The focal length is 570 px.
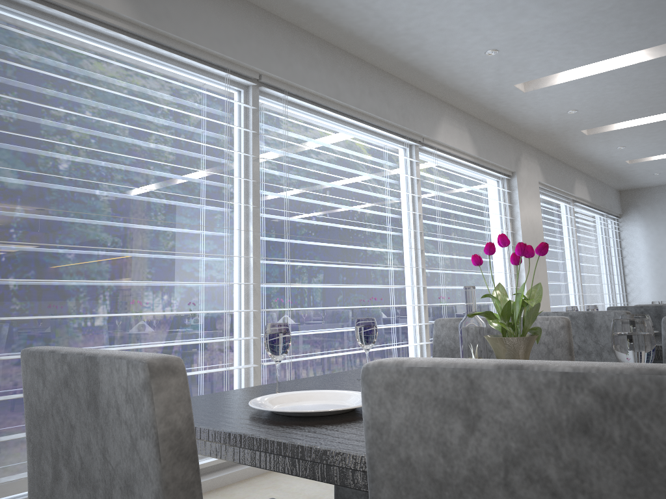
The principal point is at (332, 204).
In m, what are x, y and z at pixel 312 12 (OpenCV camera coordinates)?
(-0.12, -1.12, 3.36)

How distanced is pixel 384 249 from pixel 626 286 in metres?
6.50

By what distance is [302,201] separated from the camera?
3.59m

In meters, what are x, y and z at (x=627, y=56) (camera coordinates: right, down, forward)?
(2.19, -1.10, 4.28)

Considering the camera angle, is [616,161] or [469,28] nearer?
[469,28]

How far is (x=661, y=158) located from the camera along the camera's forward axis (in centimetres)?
719

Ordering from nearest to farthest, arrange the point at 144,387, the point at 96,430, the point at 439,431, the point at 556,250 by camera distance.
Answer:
the point at 439,431 → the point at 144,387 → the point at 96,430 → the point at 556,250

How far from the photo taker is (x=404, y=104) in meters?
4.39

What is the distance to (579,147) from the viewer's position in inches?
257

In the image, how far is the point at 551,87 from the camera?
4.66 m

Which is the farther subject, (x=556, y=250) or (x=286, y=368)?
(x=556, y=250)

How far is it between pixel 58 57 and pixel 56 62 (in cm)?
2

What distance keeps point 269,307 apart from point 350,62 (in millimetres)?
1749

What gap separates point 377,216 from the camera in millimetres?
4198

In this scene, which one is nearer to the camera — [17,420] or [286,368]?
[17,420]

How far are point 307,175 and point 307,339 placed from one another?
3.33ft

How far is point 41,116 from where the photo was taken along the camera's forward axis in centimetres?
240

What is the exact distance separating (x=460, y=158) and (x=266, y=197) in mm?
2427

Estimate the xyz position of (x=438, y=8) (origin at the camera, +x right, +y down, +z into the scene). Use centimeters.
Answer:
(61, -115, 336)

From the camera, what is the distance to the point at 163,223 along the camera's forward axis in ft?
9.15

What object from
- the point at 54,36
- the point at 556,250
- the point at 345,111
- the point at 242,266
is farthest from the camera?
the point at 556,250

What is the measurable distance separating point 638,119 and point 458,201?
7.08 ft

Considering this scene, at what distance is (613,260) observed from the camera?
9029 mm
